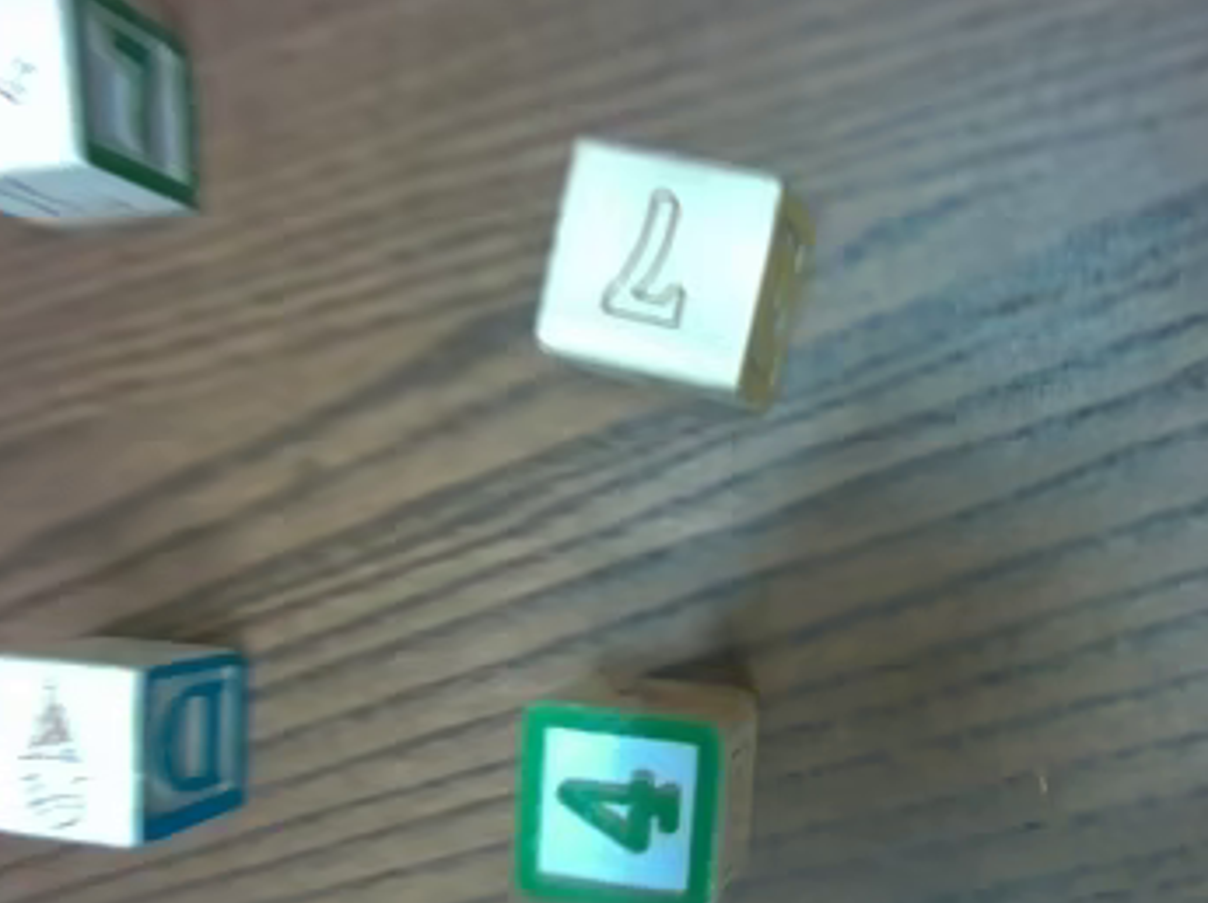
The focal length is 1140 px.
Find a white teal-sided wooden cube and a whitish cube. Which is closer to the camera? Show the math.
White teal-sided wooden cube: pixel (106, 715), depth ≈ 17.9 cm
Whitish cube: pixel (681, 239), depth ≈ 15.5 cm
Compare the depths: 15.5 < 17.9
Closer: whitish cube
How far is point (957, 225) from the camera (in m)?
0.177
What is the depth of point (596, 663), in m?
0.194
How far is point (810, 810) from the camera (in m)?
0.189
